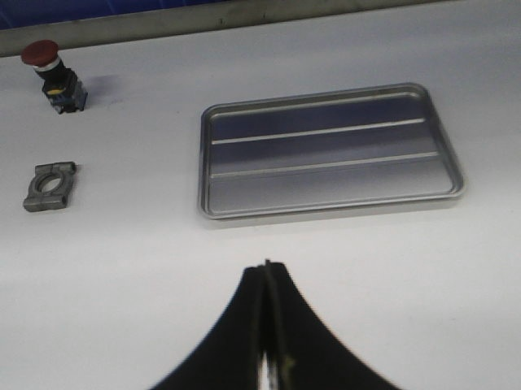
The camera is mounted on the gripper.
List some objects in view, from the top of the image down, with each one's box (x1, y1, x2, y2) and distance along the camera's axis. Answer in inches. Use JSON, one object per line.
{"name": "silver metal tray", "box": [199, 84, 464, 219], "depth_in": 15.4}
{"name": "gray metal clamp", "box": [23, 162, 77, 212], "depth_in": 15.1}

